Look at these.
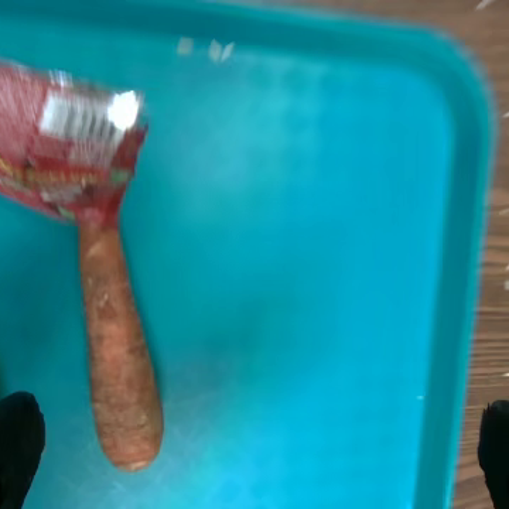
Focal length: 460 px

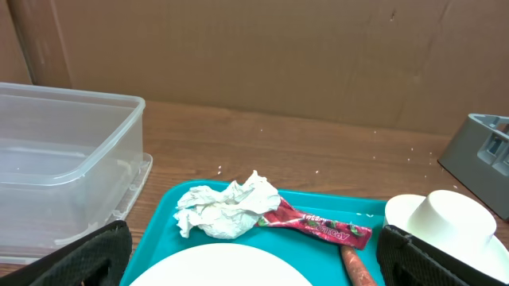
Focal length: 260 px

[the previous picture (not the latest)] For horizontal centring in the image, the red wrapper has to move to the right.
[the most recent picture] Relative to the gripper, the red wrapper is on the right.
